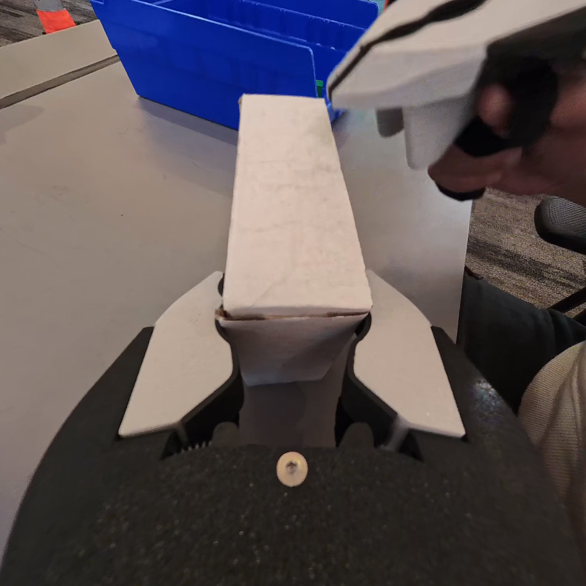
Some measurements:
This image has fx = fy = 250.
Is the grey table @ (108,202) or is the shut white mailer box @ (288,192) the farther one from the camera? grey table
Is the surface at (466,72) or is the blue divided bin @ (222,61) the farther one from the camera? blue divided bin @ (222,61)
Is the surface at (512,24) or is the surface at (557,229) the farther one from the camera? surface at (557,229)
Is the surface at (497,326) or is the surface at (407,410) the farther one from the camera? surface at (497,326)
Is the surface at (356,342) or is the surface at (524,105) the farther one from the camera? surface at (524,105)
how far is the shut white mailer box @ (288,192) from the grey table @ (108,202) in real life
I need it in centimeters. 23.2
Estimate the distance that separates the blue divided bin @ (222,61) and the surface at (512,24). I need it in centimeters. 27.7
